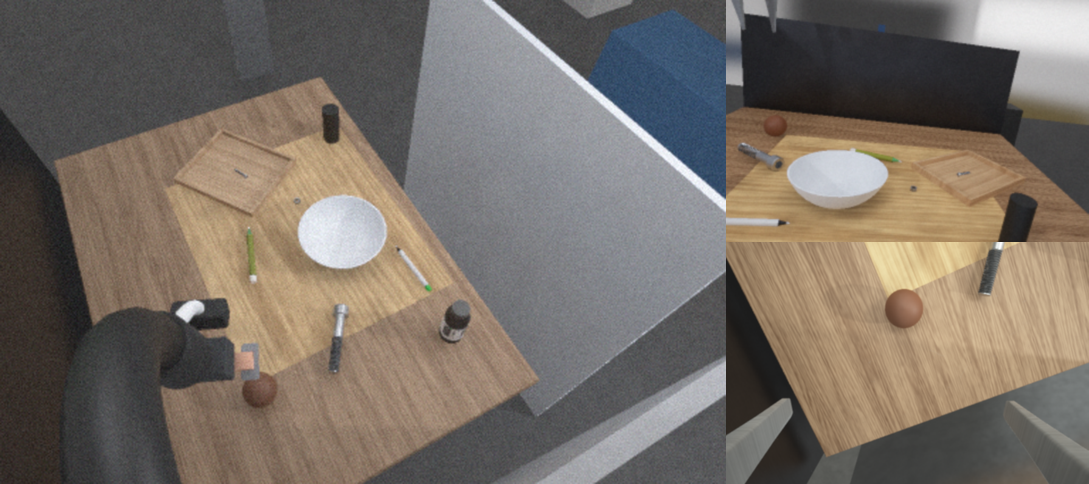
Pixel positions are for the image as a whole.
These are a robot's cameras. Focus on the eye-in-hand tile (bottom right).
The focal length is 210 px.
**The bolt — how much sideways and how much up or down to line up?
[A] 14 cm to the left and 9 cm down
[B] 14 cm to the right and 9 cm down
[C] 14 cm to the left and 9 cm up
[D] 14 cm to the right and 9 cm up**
[D]

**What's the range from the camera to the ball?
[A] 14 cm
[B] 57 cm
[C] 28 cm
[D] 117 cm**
[C]

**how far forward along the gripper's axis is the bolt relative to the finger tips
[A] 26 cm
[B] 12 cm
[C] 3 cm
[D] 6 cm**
[A]

